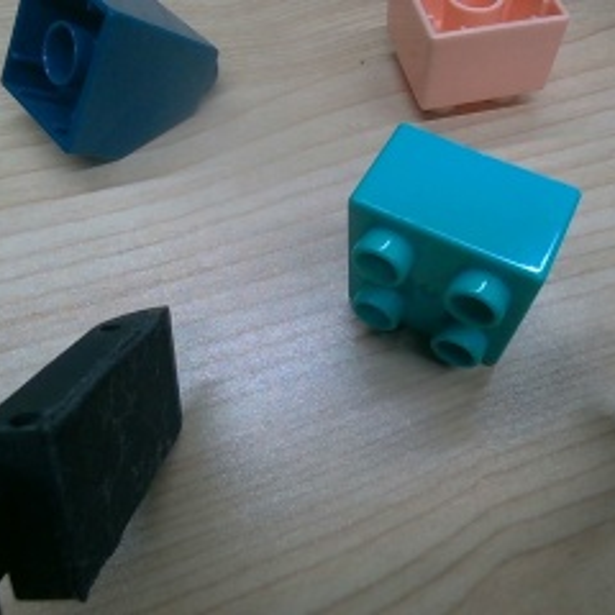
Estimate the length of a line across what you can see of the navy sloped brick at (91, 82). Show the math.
Physical span ≈ 4.7 cm
Edges: (3, 82), (213, 82)
Span in pixels = 213 − 3 = 210 px
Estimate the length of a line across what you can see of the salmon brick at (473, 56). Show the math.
Physical span ≈ 3.6 cm
Edges: (398, 56), (554, 56)
Span in pixels = 554 − 398 = 156 px
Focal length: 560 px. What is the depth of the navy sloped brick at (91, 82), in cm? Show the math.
Depth = focal length × physical span / span in pixels = 560 × 4.7 / 210 = 12.5 cm
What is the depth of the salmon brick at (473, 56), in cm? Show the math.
Depth = focal length × physical span / span in pixels = 560 × 3.6 / 156 = 12.9 cm
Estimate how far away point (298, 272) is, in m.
0.117
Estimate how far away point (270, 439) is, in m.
0.100
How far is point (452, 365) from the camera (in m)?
0.107
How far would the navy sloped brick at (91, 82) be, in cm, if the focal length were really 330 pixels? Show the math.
Depth = focal length × physical span / span in pixels = 330 × 4.7 / 210 = 7.4 cm
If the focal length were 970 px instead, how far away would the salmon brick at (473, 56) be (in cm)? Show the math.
Depth = focal length × physical span / span in pixels = 970 × 3.6 / 156 = 22.4 cm
